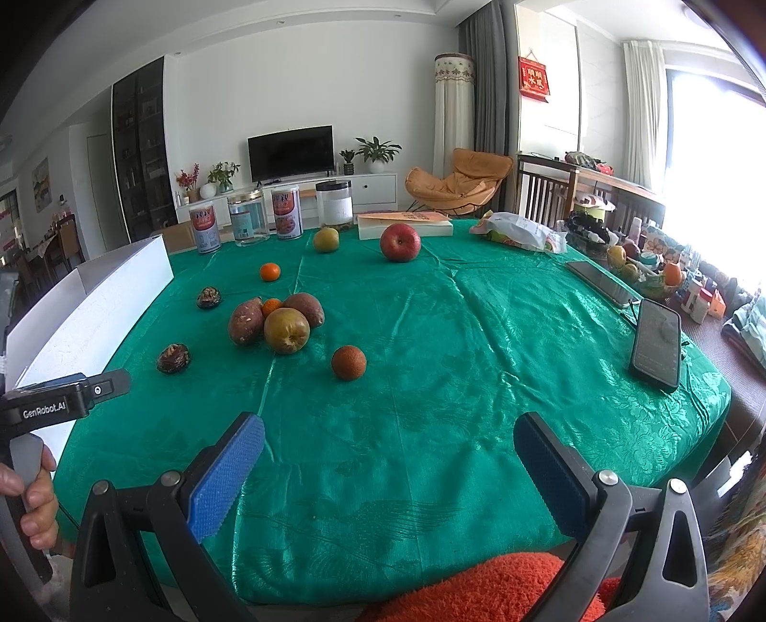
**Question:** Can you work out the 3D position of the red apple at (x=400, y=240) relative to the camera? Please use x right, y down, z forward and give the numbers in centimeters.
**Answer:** (2.1, -14.6, 47.2)

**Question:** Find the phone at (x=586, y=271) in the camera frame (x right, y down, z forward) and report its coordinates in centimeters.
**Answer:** (38.7, -11.4, 47.2)

